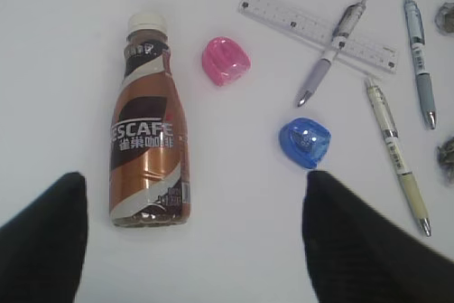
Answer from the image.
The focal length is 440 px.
At what distance from the camera does the coffee appear? In cm, please. Digits only. 30.3
Which side would I find the coffee on relative to my fingers, left or right? left
